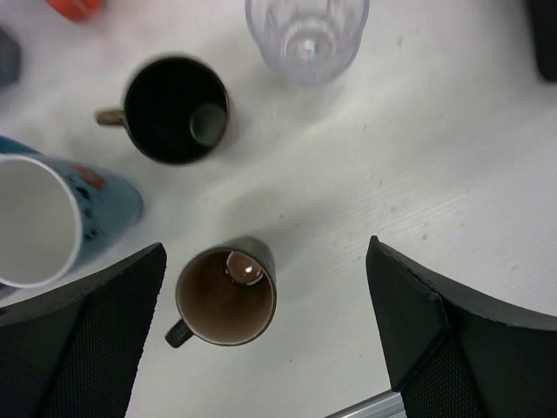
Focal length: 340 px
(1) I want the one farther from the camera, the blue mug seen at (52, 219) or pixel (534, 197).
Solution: Pixel (534, 197)
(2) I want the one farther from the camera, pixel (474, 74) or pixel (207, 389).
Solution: Pixel (207, 389)
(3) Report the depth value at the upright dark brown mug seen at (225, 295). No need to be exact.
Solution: 0.29 m
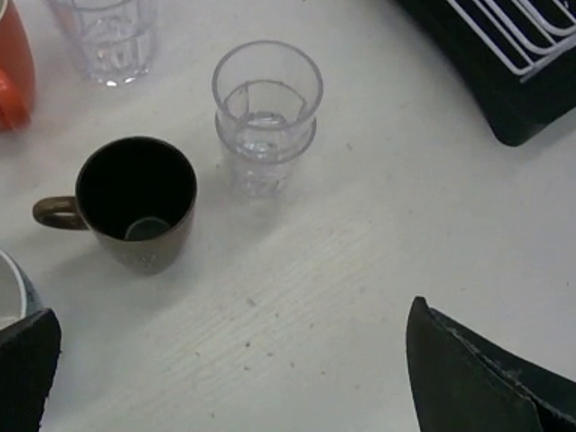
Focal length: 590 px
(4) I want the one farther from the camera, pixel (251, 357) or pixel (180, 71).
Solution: Pixel (180, 71)
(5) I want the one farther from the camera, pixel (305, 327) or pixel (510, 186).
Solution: Pixel (510, 186)
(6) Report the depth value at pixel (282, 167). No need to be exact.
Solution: 0.37 m
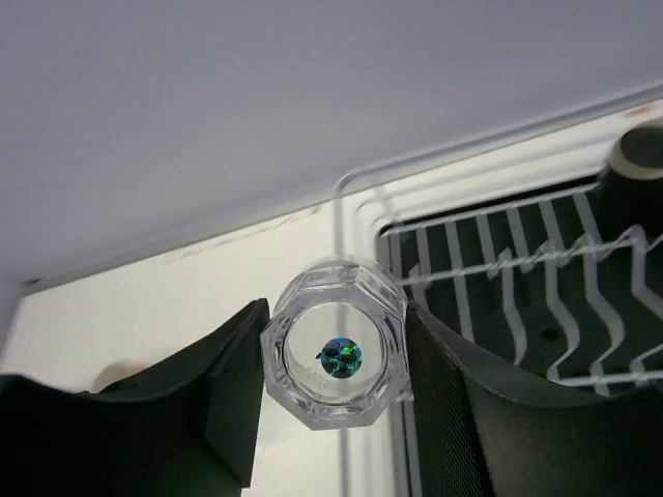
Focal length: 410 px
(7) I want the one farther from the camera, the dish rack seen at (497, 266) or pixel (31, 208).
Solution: Pixel (31, 208)
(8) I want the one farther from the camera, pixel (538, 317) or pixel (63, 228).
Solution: Pixel (63, 228)
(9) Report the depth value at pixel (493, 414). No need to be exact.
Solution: 0.07 m
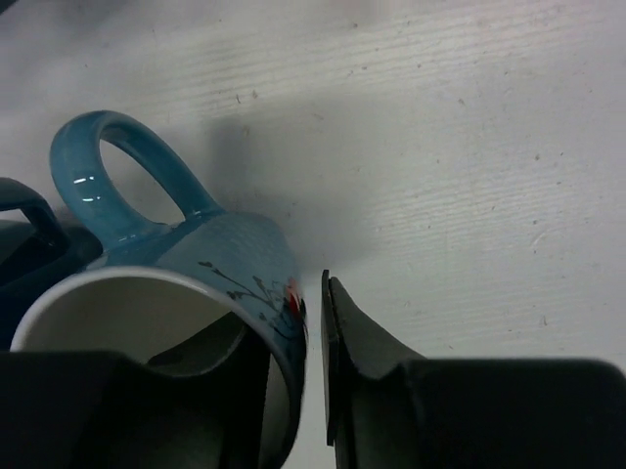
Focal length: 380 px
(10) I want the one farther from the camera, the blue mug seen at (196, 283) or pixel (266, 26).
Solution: Pixel (266, 26)
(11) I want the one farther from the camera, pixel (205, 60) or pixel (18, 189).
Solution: Pixel (205, 60)
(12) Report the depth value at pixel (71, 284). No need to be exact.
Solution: 0.09 m
